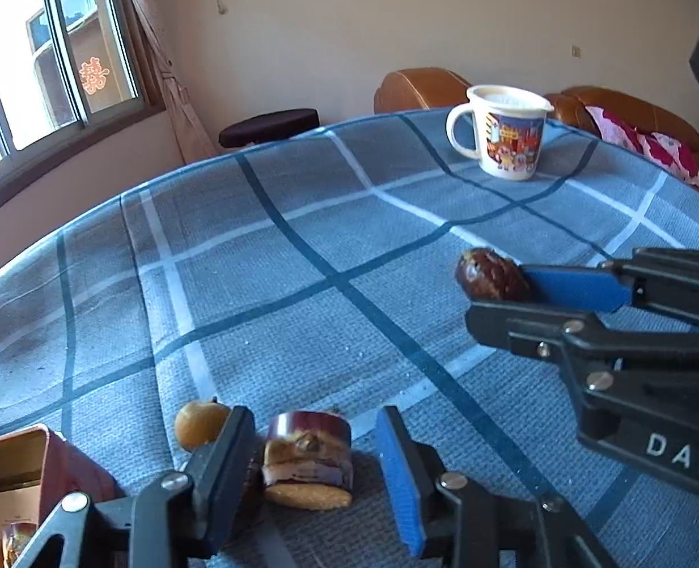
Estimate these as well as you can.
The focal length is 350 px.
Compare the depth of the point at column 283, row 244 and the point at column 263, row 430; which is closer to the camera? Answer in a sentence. In the comparison between the point at column 283, row 244 and the point at column 263, row 430, the closer to the camera is the point at column 263, row 430.
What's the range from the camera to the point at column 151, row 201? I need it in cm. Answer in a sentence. The camera sees the point at column 151, row 201 at a depth of 29.1cm.
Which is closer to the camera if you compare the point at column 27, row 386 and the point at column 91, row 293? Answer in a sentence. Of the point at column 27, row 386 and the point at column 91, row 293, the shallower in depth is the point at column 27, row 386.
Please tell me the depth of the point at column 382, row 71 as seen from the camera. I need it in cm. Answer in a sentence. The depth at the point at column 382, row 71 is 200.7cm.
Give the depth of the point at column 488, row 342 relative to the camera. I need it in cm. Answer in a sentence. Looking through the camera, the point at column 488, row 342 is about 12.4cm away.
